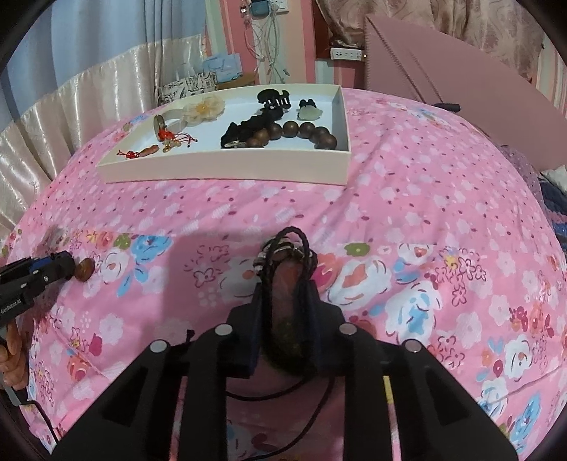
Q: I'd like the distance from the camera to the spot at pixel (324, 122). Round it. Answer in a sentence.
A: The spot at pixel (324, 122) has a depth from the camera of 11 inches.
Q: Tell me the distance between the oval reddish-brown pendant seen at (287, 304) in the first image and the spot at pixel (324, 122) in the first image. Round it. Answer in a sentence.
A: The spot at pixel (324, 122) in the first image lies at a distance from the oval reddish-brown pendant seen at (287, 304) in the first image of about 10 inches.
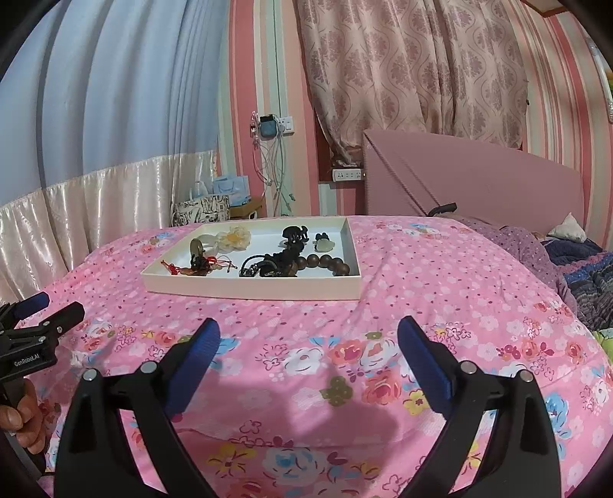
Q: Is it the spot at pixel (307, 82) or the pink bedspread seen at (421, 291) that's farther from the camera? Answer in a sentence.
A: Out of the spot at pixel (307, 82) and the pink bedspread seen at (421, 291), the one further from the camera is the spot at pixel (307, 82).
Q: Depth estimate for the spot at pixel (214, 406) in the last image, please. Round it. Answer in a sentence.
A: From the lens, the spot at pixel (214, 406) in the last image is about 6 inches away.
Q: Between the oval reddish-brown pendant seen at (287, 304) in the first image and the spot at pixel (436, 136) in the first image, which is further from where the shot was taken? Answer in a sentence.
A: Of the spot at pixel (436, 136) in the first image and the oval reddish-brown pendant seen at (287, 304) in the first image, the camera is farther from the spot at pixel (436, 136) in the first image.
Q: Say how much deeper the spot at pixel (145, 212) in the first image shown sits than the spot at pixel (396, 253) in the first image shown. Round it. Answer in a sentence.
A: The front-to-back separation from the spot at pixel (396, 253) in the first image shown back to the spot at pixel (145, 212) in the first image shown is 2 inches.
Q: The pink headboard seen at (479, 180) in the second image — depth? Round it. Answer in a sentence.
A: The pink headboard seen at (479, 180) in the second image has a depth from the camera of 39 inches.
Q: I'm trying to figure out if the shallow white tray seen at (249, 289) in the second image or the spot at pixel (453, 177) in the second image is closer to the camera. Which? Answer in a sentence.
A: Of the shallow white tray seen at (249, 289) in the second image and the spot at pixel (453, 177) in the second image, the shallower in depth is the shallow white tray seen at (249, 289) in the second image.
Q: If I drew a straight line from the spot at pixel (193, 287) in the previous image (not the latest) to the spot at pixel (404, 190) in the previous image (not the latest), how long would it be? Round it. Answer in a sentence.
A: The straight-line distance between the spot at pixel (193, 287) in the previous image (not the latest) and the spot at pixel (404, 190) in the previous image (not the latest) is 7 inches.
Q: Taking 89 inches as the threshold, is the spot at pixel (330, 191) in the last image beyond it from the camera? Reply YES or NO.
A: NO
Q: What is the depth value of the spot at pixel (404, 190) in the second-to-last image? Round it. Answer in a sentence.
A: The depth at the spot at pixel (404, 190) in the second-to-last image is 7 inches.
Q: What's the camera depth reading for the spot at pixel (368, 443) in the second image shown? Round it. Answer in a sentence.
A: From the lens, the spot at pixel (368, 443) in the second image shown is about 5 inches away.
